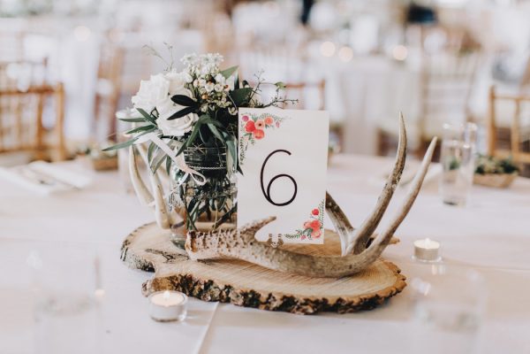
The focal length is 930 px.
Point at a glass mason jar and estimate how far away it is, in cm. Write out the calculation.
Pixel: (205, 196)
Endpoints: (181, 246), (212, 147)
Span in the image = sqrt((212 - 181)^2 + (246 - 147)^2) = 104 px
Actual span: about 13.0 cm
Depth = focal length * actual span / span in the image = 930 * 13.0 / 104 = 116.2 cm
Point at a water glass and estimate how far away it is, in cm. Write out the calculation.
Pixel: (458, 162)
Endpoints: (453, 204), (461, 125)
Span in the image = sqrt((461 - 453)^2 + (204 - 125)^2) = 79 px
Actual span: about 12.8 cm
Depth = focal length * actual span / span in the image = 930 * 12.8 / 79 = 150.7 cm
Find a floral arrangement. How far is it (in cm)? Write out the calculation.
Pixel: (195, 119)
Endpoints: (188, 227), (209, 53)
Span in the image = sqrt((209 - 188)^2 + (227 - 53)^2) = 175 px
Actual span: about 21.3 cm
Depth = focal length * actual span / span in the image = 930 * 21.3 / 175 = 113.2 cm
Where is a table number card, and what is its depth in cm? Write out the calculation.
Pixel: (283, 172)
Endpoints: (276, 108), (289, 241)
Span in the image = sqrt((289 - 276)^2 + (241 - 108)^2) = 134 px
Actual span: about 16.5 cm
Depth = focal length * actual span / span in the image = 930 * 16.5 / 134 = 114.5 cm
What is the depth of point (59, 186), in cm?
152.8
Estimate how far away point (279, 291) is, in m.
1.086
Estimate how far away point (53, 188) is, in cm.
151.4
